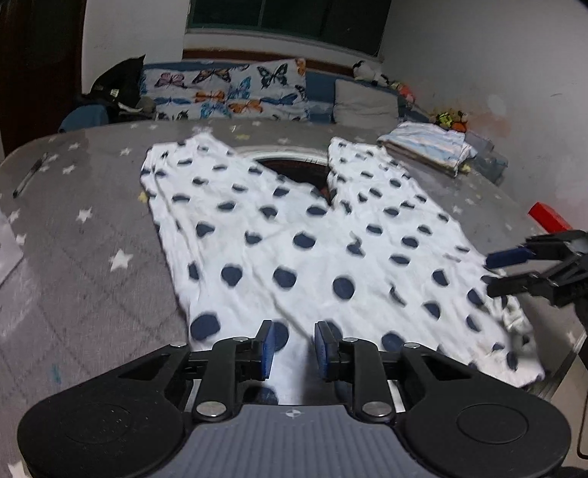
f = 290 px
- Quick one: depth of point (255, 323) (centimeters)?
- around 18 cm
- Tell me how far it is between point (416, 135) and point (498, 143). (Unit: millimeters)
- around 1634 mm
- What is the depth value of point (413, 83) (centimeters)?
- around 232 cm
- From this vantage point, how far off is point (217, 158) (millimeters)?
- around 387 mm
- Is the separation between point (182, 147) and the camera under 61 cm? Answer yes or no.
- yes
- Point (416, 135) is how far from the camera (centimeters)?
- around 64 cm
